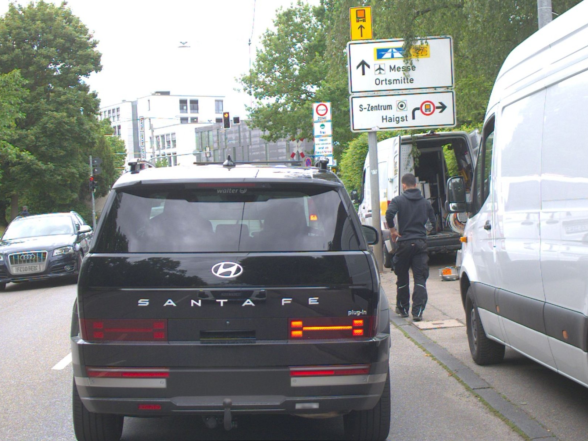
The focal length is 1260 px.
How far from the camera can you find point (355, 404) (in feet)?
22.2

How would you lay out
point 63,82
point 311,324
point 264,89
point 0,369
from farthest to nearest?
point 264,89 → point 63,82 → point 0,369 → point 311,324

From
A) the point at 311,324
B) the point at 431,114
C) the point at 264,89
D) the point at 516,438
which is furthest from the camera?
the point at 264,89

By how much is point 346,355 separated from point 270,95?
56.9m

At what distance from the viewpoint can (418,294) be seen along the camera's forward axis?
15.3m

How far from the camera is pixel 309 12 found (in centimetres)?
6411

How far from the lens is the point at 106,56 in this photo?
198 ft

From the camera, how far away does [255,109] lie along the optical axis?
2594 inches

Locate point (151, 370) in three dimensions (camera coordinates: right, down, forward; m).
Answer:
(-0.76, 0.80, 6.73)

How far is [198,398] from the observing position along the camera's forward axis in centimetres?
682

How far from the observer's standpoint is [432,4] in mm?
23378

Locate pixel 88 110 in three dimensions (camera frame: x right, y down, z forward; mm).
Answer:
(-10428, -5534, 63531)

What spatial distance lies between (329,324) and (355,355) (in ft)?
0.71

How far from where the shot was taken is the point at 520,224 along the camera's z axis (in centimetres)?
882

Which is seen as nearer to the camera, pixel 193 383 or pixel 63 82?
pixel 193 383

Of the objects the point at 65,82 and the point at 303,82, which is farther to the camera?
the point at 303,82

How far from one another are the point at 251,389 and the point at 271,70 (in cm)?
5712

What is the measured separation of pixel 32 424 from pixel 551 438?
11.2 feet

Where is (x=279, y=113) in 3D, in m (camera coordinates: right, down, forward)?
(-0.75, -5.46, 64.87)

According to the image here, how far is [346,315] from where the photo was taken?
6.74 meters

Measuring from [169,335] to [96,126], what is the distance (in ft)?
179

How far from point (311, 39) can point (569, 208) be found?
2261 inches

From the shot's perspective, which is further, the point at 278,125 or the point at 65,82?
the point at 278,125
